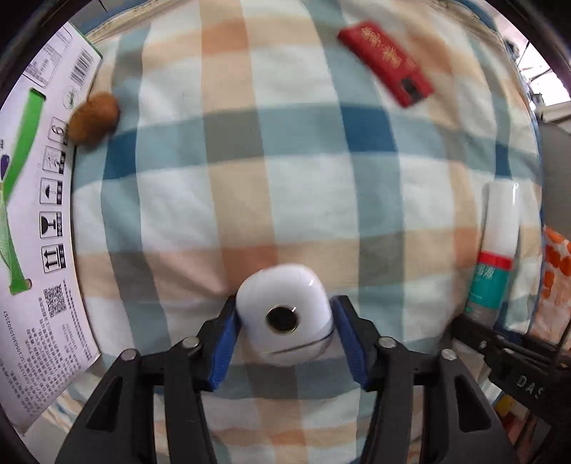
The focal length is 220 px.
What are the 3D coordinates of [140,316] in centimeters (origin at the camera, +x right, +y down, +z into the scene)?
(-8.9, 4.5, 10.7)

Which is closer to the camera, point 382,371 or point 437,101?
point 382,371

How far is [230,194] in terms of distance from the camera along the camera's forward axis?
0.104m

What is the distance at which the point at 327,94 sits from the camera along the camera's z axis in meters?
0.101

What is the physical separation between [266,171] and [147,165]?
67 mm

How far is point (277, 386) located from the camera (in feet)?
0.395

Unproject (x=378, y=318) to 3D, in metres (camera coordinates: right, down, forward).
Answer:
(0.055, 0.046, 0.119)

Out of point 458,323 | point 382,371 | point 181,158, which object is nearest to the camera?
point 382,371

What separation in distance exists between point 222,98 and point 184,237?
0.079 m

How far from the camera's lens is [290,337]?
103 millimetres

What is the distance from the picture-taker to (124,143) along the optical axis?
0.095 metres

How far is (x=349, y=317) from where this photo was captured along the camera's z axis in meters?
0.096

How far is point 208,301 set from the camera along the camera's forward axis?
0.110 m

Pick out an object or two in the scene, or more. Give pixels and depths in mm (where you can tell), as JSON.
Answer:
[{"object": "plaid blanket", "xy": [286, 161], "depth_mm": 104}, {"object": "red flat box", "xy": [387, 64]}, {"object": "bottle", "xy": [498, 250]}, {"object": "white rounded case", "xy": [282, 314], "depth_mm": 102}]

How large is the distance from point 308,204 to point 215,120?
67 mm

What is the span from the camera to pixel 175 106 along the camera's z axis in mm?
96

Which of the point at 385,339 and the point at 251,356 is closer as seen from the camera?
the point at 385,339

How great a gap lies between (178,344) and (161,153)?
0.314 feet
